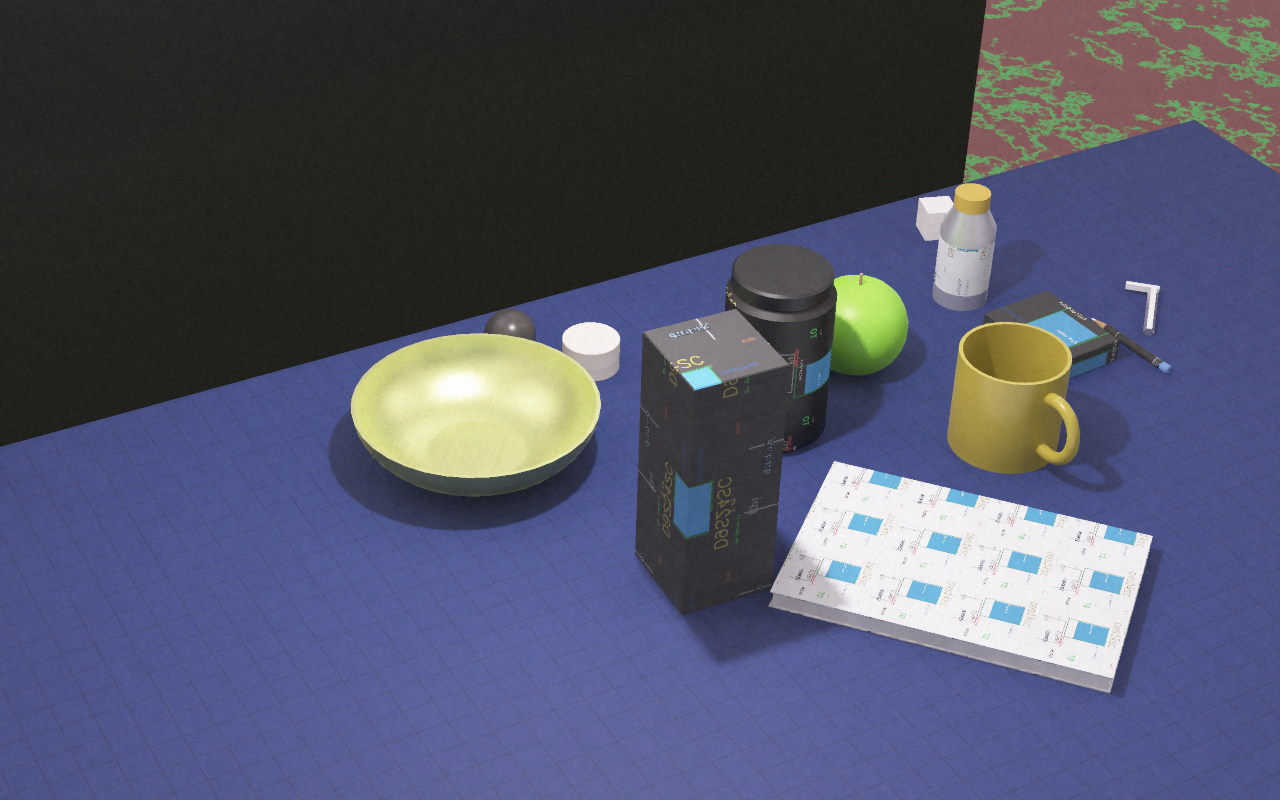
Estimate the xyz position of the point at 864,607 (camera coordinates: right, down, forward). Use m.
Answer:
(0.157, 0.146, 1.548)

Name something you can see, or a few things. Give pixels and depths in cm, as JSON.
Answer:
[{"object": "mug", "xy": [1008, 410], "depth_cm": 167.0}, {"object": "bowl", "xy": [475, 413], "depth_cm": 174.1}]

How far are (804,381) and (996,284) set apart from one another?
326mm

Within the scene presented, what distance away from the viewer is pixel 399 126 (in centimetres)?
215.7

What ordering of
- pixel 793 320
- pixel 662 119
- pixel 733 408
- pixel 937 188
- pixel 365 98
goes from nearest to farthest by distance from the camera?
pixel 733 408 < pixel 793 320 < pixel 365 98 < pixel 662 119 < pixel 937 188

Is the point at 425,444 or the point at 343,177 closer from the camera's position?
the point at 425,444

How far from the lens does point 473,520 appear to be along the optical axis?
5.375ft

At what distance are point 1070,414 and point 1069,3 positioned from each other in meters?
2.824

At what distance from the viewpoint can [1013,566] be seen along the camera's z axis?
62.60 inches

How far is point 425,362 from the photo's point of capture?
5.728ft

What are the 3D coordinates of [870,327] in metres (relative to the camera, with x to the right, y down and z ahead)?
(0.184, -0.058, 1.758)

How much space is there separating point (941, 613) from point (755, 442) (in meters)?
0.186

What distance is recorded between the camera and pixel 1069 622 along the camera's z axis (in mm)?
1542

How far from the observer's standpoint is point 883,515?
163.5 centimetres

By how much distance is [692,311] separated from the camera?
1880 mm

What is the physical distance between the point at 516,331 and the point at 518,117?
49.6cm

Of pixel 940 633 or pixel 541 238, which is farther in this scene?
pixel 541 238

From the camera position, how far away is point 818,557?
159.2 centimetres
